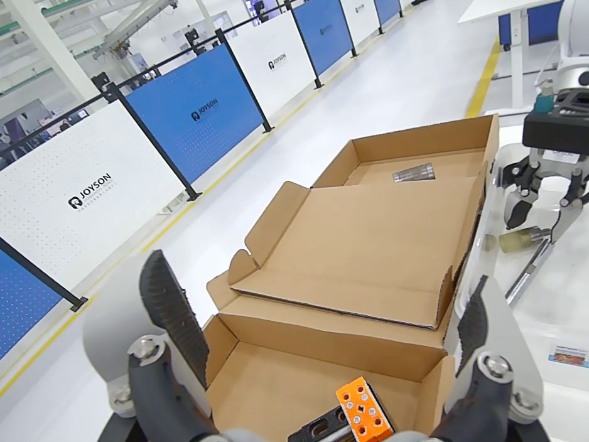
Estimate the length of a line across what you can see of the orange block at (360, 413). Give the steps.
Actual size ≈ 3.1 cm
Opposite edges: (348, 420), (378, 404)
Apparent size = √((378 - 348)² + (420 - 404)²) = 34 px
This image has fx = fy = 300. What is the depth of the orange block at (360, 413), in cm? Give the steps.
Distance from the camera = focal length · actual size / apparent size = 300 · 3.1 / 34 = 27.4 cm
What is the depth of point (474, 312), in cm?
10.8
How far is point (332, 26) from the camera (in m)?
4.558
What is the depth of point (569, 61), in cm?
30.3
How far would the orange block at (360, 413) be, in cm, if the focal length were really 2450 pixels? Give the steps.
Distance from the camera = focal length · actual size / apparent size = 2450 · 3.1 / 34 = 223.4 cm
